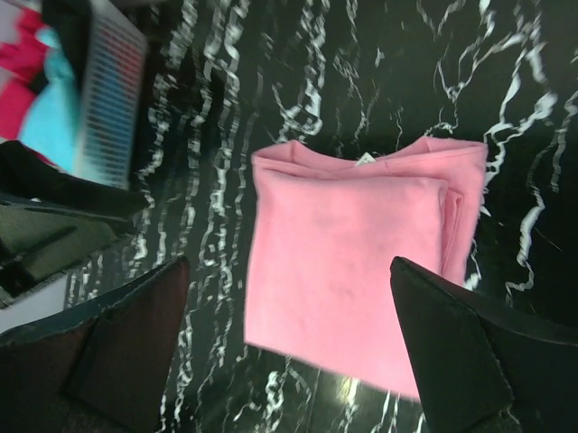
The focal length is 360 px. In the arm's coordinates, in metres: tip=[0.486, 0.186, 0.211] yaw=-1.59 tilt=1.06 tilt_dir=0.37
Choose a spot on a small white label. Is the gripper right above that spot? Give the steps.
Small white label: at (366, 158)
Going straight down, the gripper lands at: (423, 252)
Error right in the picture ≈ -0.052 m
Error up in the picture ≈ 0.096 m
Picture right, in the arm's axes = (cos(yaw), sin(yaw)) = (cos(-1.59), sin(-1.59)) = (-0.019, -1.000)
Picture up, in the arm's axes = (-sin(yaw), cos(yaw)) = (1.000, -0.019)
Move = error right * picture right + error up * picture up = -0.052 * (-0.019, -1.000) + 0.096 * (1.000, -0.019) = (0.097, 0.050) m
New position = tip + move = (0.486, 0.186) + (0.097, 0.050) = (0.583, 0.236) m
Distance to move = sqrt(0.097^2 + 0.050^2) = 0.109 m
Lined up (within 0.02 m)? 0.109 >= 0.02, so no
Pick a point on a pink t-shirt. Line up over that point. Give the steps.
Pink t-shirt: at (336, 218)
Going straight down, the gripper lands at: (423, 252)
Error right in the picture ≈ -0.073 m
Error up in the picture ≈ 0.034 m
Picture right, in the arm's axes = (cos(yaw), sin(yaw)) = (cos(-1.59), sin(-1.59)) = (-0.019, -1.000)
Picture up, in the arm's axes = (-sin(yaw), cos(yaw)) = (1.000, -0.019)
Move = error right * picture right + error up * picture up = -0.073 * (-0.019, -1.000) + 0.034 * (1.000, -0.019) = (0.035, 0.072) m
New position = tip + move = (0.486, 0.186) + (0.035, 0.072) = (0.521, 0.258) m
Distance to move = sqrt(0.035^2 + 0.072^2) = 0.080 m
Lined up before the move (within 0.02 m)? 0.080 >= 0.02, so no
